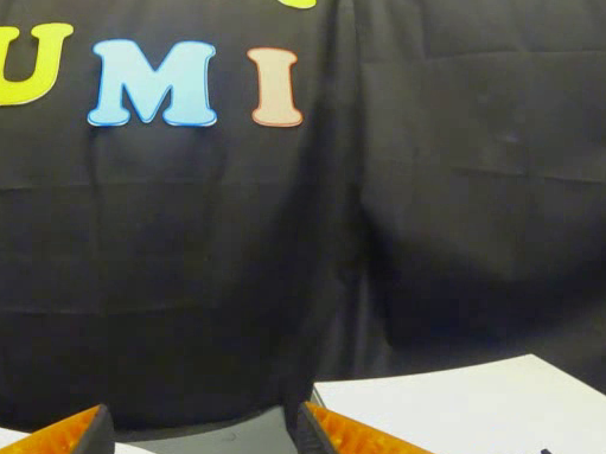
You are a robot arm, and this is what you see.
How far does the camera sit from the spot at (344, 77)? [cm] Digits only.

124.2

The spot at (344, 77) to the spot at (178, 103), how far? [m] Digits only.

0.570

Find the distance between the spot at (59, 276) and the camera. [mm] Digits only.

911

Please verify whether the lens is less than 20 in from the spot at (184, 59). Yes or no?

No.

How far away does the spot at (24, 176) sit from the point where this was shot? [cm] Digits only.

85.0

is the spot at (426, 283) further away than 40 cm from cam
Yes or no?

Yes.

